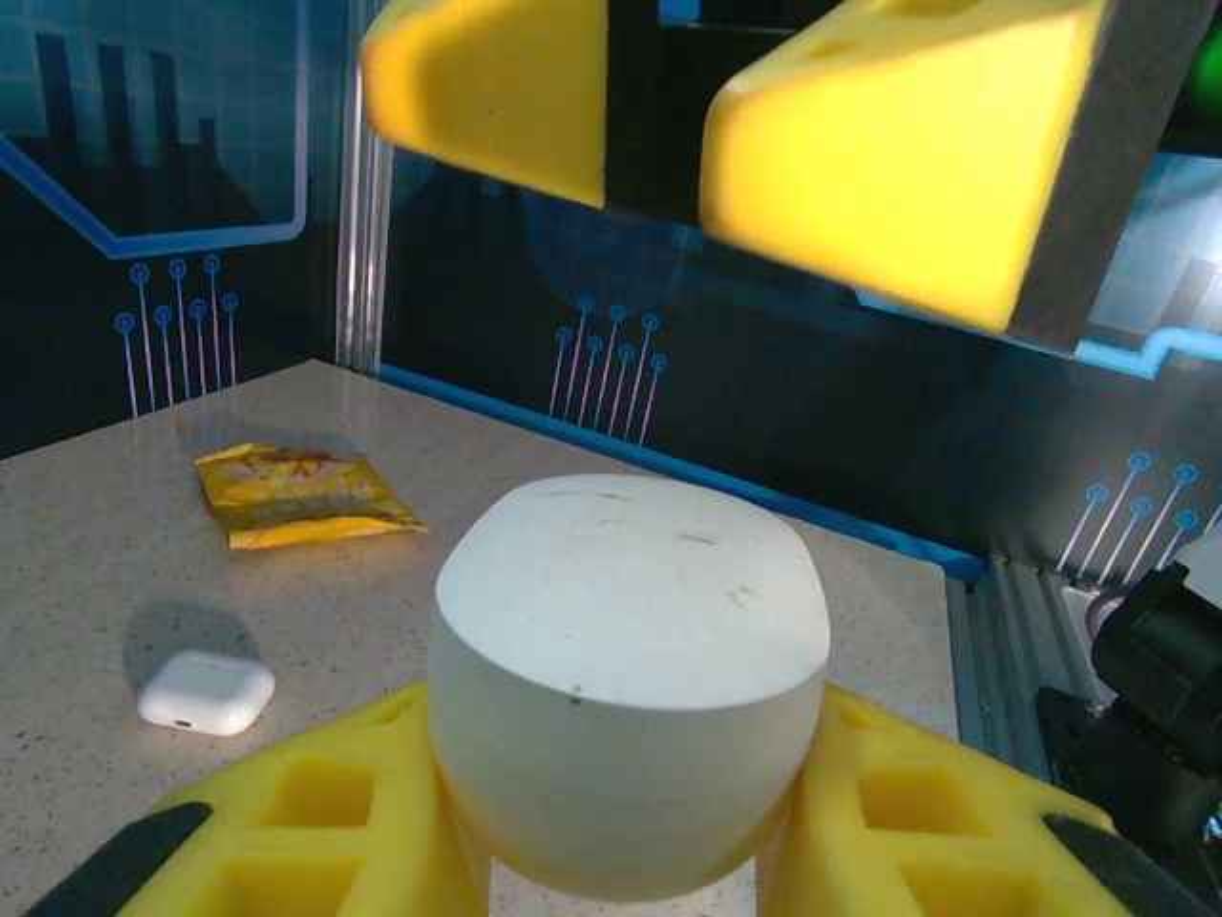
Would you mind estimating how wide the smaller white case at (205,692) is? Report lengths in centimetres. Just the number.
4.0
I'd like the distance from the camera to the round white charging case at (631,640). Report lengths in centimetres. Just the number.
6.2
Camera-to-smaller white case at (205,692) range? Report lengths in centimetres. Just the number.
36.9
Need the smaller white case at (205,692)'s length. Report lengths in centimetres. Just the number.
5.6
